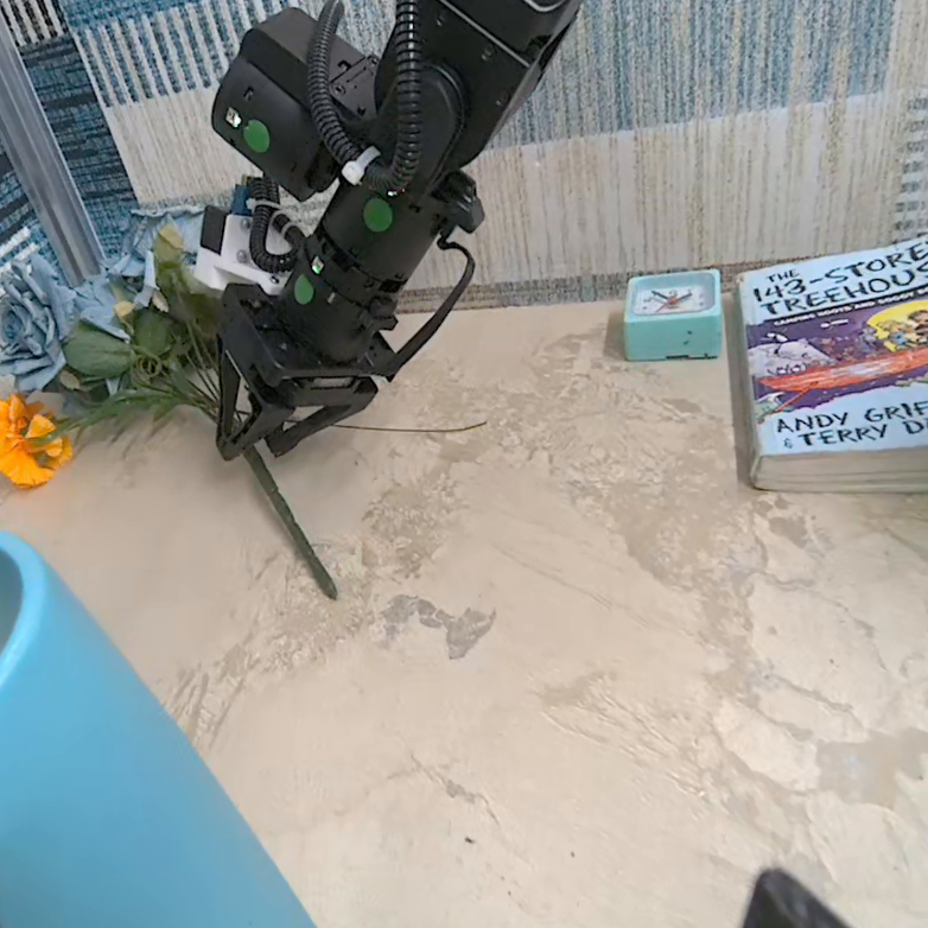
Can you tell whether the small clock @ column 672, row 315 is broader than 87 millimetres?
No.
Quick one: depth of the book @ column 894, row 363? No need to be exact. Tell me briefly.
437 millimetres, roughly.
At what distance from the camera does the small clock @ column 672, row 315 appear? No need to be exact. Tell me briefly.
530 millimetres.
